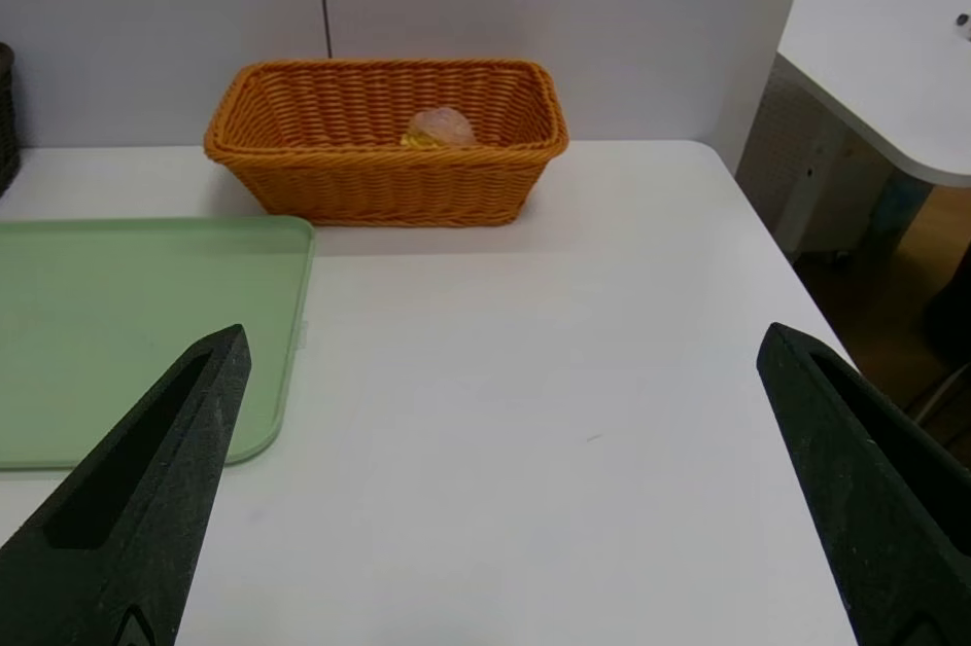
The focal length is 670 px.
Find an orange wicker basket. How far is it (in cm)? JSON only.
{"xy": [312, 116], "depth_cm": 67.1}
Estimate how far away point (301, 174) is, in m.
0.540
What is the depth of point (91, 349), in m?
0.483
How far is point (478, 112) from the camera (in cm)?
66.8
